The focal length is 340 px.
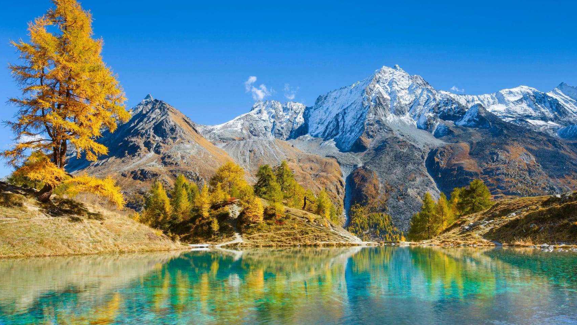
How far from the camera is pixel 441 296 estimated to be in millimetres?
15013

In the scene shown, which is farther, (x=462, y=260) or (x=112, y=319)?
(x=462, y=260)

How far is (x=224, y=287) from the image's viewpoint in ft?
56.9

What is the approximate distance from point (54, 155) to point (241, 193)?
44.8 meters

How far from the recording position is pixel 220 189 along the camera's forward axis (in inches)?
2890

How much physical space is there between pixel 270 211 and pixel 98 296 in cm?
5462

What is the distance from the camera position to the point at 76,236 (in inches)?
1228

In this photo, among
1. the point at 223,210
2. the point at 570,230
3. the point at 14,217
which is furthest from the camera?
the point at 223,210

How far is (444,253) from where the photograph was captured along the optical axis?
37.8 m

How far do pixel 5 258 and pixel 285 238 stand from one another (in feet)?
139

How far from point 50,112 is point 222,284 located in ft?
80.1

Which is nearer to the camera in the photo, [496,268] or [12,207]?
[496,268]

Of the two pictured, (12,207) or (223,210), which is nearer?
(12,207)

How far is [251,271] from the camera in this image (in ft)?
79.9

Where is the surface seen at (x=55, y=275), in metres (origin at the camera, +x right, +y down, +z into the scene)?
(-13.32, 6.45, 19.24)

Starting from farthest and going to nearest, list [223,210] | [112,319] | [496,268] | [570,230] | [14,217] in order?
[223,210] → [570,230] → [14,217] → [496,268] → [112,319]

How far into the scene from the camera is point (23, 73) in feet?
98.6

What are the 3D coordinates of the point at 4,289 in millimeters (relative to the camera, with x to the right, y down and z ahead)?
(-12532, 5633, 14822)

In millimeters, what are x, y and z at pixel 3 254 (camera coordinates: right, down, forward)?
(-21987, 7081, 25832)

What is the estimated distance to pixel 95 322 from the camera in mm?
10625

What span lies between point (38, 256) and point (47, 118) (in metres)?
11.7

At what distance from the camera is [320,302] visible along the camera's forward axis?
14.0m

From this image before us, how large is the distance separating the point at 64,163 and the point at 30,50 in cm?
1076
